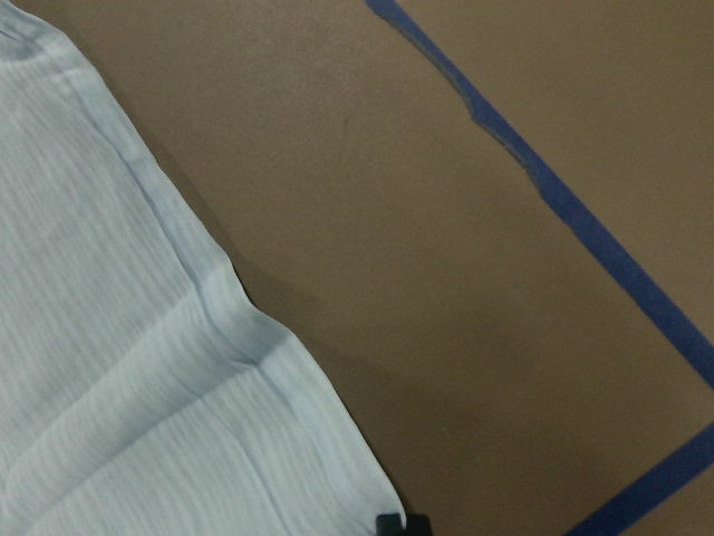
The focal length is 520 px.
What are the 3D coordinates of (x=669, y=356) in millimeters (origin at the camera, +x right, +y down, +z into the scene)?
(108, 31, 179)

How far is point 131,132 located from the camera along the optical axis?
0.750 ft

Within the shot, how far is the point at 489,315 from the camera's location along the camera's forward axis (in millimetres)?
192

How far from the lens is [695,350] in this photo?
17.8 centimetres

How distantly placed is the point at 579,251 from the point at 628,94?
0.06m

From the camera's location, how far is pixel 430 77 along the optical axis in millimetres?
211

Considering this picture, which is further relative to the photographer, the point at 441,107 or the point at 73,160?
the point at 73,160

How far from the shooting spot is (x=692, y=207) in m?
0.18

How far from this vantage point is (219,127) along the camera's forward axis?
0.22 metres

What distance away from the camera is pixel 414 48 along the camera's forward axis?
0.21 m

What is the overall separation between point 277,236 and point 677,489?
0.556ft

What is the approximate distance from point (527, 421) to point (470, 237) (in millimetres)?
70

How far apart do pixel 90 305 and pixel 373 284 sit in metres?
0.12

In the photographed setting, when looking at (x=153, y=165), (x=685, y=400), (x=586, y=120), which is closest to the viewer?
(x=685, y=400)

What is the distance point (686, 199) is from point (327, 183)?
0.439 ft

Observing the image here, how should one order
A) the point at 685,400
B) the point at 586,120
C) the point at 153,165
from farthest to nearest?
the point at 153,165
the point at 586,120
the point at 685,400

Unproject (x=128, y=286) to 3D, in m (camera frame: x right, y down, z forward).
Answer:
(-0.097, 0.008, 0.217)

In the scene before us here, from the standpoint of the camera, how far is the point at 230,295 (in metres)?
0.20

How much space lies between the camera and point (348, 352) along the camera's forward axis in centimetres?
19.8

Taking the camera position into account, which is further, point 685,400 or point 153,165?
point 153,165

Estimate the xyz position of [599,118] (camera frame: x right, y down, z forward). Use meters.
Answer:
(0.091, -0.056, 0.196)

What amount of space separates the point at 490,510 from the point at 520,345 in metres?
0.06

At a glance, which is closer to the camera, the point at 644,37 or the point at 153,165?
the point at 644,37
